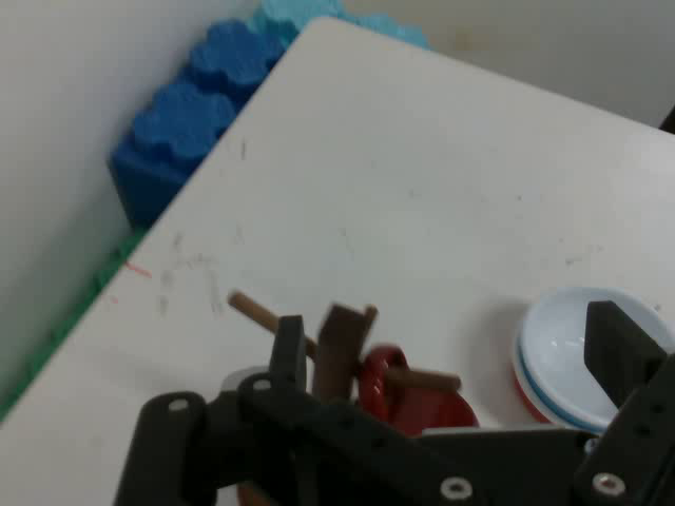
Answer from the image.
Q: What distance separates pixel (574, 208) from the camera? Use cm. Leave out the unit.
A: 78.0
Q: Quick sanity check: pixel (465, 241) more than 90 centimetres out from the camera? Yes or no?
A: No.
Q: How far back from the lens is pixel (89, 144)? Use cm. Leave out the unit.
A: 77.7
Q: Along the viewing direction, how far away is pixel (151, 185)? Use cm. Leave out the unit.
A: 82.8
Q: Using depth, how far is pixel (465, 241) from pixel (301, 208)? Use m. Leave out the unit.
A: 0.194
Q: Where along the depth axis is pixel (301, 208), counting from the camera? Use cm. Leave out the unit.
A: 74.0
